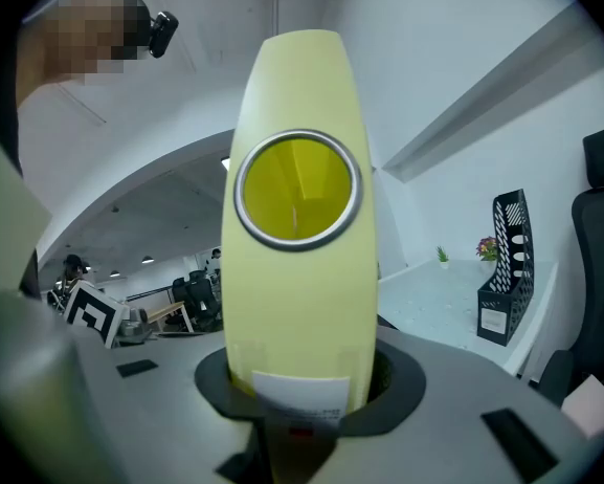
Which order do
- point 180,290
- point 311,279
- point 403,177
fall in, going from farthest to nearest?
point 180,290, point 403,177, point 311,279

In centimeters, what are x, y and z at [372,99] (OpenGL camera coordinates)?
(47.2, 99.3, -80.9)

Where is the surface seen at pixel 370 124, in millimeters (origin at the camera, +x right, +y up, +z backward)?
(494, 876, -950)

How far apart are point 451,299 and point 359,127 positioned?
2.181 feet

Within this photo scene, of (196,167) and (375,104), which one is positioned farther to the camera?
(196,167)

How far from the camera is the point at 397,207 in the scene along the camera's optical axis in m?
1.020

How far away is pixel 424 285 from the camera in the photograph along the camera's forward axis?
602mm

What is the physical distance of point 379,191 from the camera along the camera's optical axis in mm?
1107

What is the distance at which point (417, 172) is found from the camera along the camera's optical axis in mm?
875

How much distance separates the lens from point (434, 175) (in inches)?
29.17

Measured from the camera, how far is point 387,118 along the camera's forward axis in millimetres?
771

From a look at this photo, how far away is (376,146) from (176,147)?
1.647m

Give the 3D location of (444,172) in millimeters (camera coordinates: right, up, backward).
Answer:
(815, 404, -670)

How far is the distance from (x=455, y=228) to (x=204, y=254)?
228.48 inches

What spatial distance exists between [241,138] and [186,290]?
3753 millimetres

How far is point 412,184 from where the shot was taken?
3.113ft

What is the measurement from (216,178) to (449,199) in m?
4.284

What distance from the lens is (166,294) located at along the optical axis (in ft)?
9.180

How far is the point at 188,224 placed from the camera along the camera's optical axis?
4.692 metres

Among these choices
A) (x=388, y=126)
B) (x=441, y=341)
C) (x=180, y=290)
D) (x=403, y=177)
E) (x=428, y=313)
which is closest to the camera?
(x=441, y=341)

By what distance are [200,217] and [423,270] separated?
576.5 cm

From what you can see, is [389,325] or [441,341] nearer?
[441,341]

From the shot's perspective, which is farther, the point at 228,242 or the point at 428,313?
the point at 428,313
